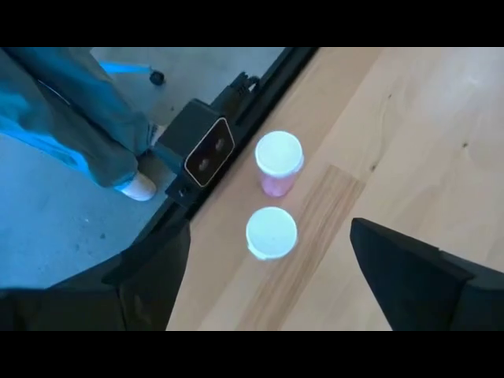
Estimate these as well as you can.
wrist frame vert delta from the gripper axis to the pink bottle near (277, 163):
Up 1.7 centimetres
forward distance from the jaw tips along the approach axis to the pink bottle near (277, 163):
4.4 centimetres
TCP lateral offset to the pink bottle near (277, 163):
Right 0.4 centimetres
